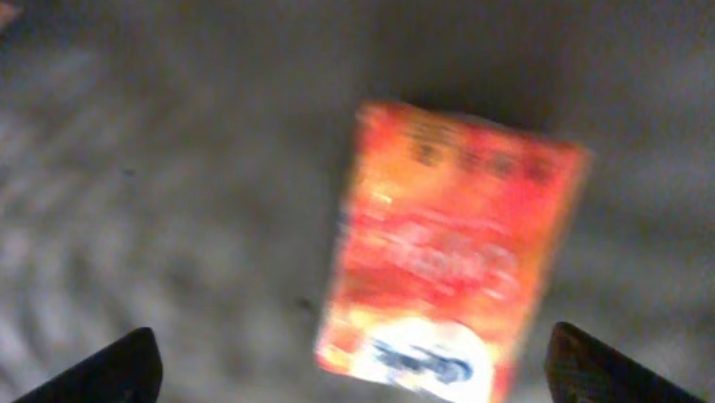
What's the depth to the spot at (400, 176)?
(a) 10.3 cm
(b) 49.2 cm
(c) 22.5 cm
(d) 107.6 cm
a
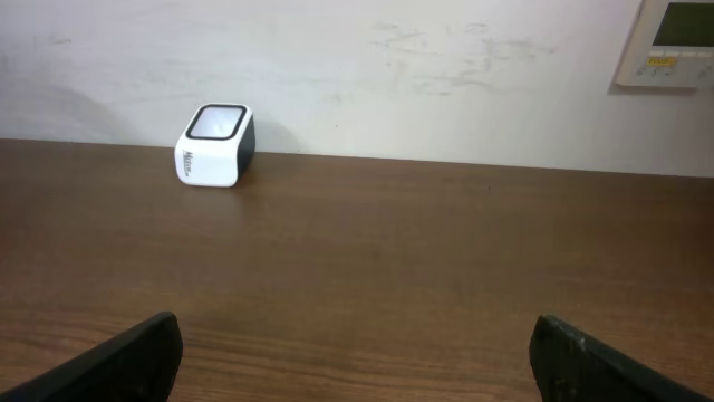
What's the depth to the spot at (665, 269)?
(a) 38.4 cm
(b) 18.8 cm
a
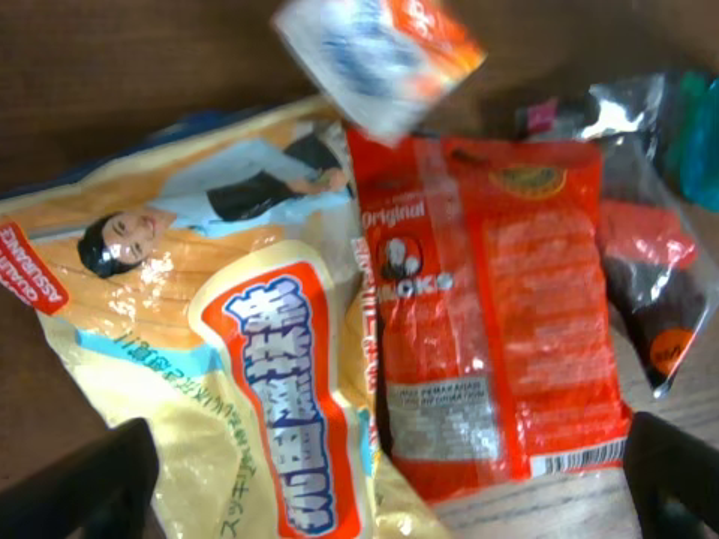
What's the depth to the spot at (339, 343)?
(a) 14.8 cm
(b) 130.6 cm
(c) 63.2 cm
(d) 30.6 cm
a
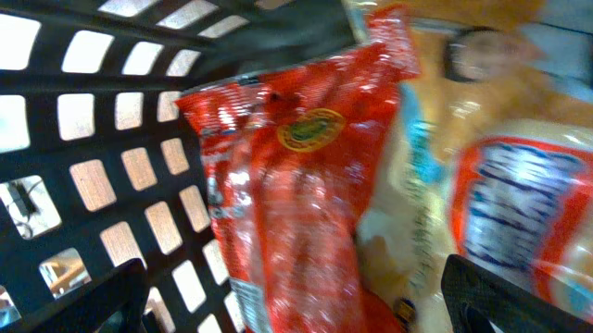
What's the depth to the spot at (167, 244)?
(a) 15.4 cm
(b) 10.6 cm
a
